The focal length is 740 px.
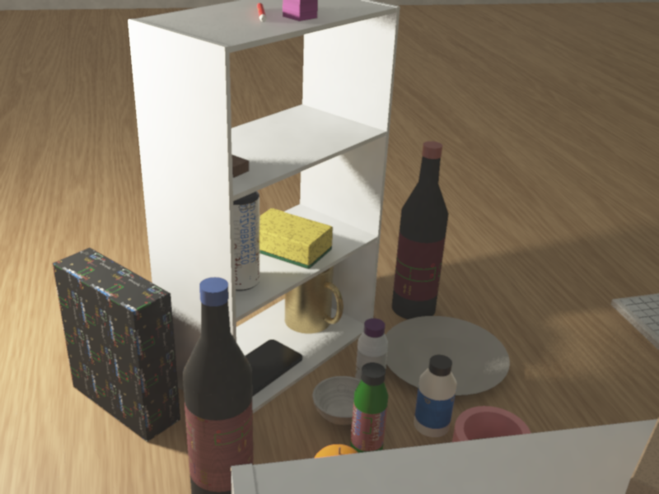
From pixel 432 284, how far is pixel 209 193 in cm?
48.9

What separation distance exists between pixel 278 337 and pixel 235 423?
0.364 metres

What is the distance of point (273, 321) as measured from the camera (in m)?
1.212

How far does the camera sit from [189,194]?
882mm

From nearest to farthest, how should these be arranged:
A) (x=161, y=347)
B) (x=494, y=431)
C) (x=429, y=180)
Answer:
(x=161, y=347) → (x=494, y=431) → (x=429, y=180)

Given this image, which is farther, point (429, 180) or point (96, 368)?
point (429, 180)

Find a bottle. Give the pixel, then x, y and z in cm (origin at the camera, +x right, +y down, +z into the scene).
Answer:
(217, 397), at (-12.0, 16.0, 78.6)

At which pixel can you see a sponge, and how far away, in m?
(294, 238), 1.029 m

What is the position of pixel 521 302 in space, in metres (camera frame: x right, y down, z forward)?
(0.340, 0.098, 1.304)

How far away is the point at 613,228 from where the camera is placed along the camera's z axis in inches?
61.73

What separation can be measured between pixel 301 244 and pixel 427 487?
2.082ft

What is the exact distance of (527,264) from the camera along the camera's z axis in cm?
142.0

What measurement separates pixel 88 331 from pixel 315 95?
46.9 cm

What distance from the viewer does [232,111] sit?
6.903 feet

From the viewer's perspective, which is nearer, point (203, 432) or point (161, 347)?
point (203, 432)

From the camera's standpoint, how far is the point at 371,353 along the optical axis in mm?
1051

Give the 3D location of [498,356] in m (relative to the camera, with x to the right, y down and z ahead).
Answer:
(0.263, 0.169, 1.146)

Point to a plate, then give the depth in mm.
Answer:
[452,340], 1191 mm

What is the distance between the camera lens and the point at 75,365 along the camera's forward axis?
3.379 ft

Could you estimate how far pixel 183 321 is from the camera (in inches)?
39.21
